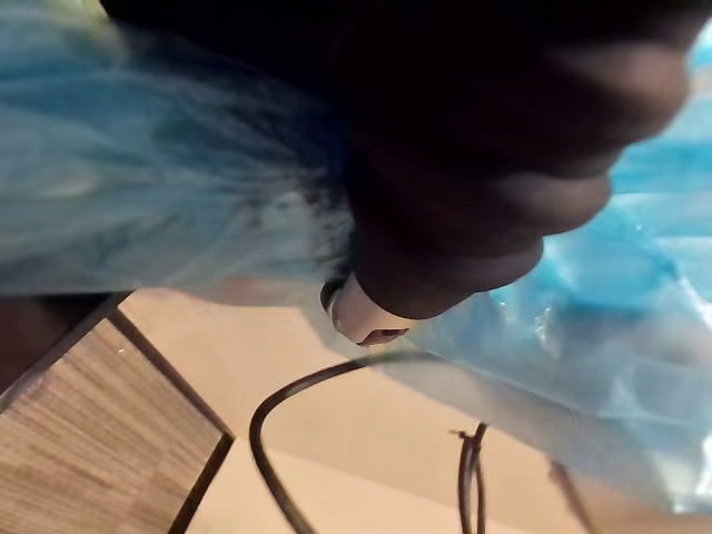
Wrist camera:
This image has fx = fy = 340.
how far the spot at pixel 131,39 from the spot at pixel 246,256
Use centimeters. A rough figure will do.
~7 centimeters
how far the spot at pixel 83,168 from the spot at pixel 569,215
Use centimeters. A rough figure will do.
~13 centimeters
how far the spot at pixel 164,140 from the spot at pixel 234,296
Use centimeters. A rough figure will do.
~7 centimeters
